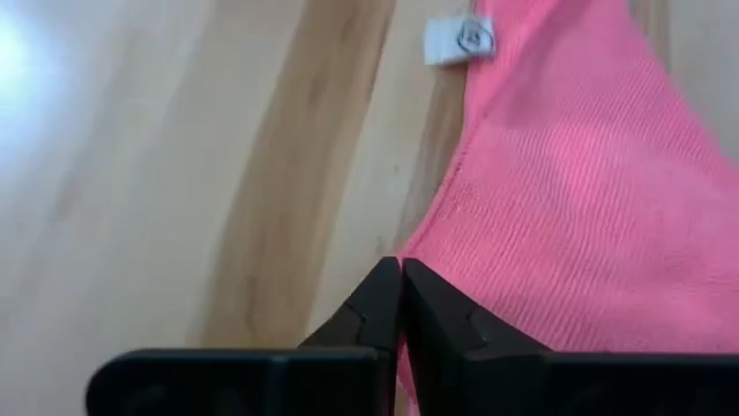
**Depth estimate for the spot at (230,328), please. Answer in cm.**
14.3 centimeters

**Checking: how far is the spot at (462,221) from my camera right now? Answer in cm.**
15.4 centimeters

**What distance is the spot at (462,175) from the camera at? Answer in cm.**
16.0 centimeters

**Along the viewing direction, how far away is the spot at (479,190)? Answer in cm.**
15.7 centimeters

